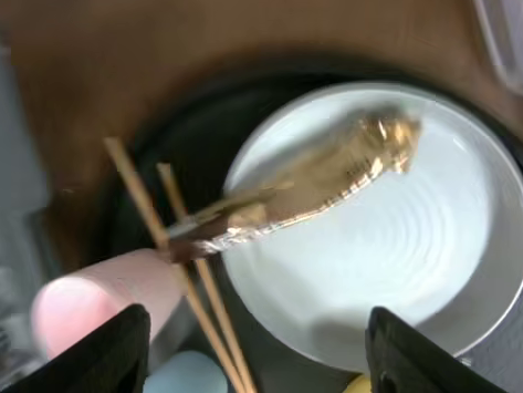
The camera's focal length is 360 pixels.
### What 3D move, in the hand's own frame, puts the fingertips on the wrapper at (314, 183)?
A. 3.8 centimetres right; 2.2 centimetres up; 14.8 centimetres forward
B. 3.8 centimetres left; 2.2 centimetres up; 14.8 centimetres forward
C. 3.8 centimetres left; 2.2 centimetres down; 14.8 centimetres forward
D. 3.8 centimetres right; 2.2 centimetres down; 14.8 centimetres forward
D.

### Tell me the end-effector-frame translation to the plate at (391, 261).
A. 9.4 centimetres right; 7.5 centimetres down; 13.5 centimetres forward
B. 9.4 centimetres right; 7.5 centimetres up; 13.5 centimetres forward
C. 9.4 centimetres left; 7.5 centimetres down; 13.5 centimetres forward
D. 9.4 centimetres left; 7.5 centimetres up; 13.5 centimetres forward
A.

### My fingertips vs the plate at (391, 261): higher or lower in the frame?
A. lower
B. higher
A.

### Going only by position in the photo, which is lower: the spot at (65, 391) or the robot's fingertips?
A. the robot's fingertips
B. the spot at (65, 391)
B.

